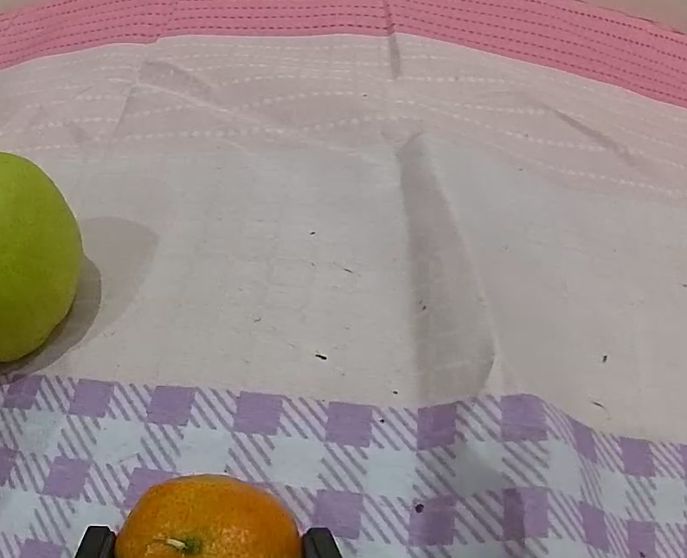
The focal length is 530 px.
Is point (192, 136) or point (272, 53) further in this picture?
point (272, 53)

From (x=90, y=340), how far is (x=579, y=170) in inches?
8.32

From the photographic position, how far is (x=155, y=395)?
0.466 feet

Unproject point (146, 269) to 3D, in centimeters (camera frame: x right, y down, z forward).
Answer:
(-6.6, -0.5, 17.3)

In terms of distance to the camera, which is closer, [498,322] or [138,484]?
[138,484]

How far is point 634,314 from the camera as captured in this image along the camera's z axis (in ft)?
0.57

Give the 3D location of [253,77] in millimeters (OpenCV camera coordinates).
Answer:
(-40, -105, 259)

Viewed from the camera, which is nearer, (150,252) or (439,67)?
(150,252)

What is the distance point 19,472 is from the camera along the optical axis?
12.2 centimetres

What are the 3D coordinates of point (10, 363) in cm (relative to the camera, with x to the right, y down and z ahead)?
(-10.6, 2.4, 14.6)

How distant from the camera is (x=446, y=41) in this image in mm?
300

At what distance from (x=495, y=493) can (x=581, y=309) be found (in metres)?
0.08

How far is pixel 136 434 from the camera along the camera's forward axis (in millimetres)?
134

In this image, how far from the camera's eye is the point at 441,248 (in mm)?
174

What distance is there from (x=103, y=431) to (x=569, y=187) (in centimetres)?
20.2

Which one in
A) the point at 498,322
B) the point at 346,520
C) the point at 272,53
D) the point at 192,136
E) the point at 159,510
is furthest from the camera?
the point at 272,53

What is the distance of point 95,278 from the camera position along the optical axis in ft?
0.56

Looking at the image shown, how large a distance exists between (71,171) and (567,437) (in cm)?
21.5

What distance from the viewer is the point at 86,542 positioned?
0.09 m

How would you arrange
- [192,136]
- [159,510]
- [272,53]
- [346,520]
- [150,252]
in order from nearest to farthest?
[159,510], [346,520], [150,252], [192,136], [272,53]

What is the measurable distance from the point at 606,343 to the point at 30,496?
185 mm

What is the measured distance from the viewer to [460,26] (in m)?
0.32

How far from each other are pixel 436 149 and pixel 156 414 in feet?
0.47
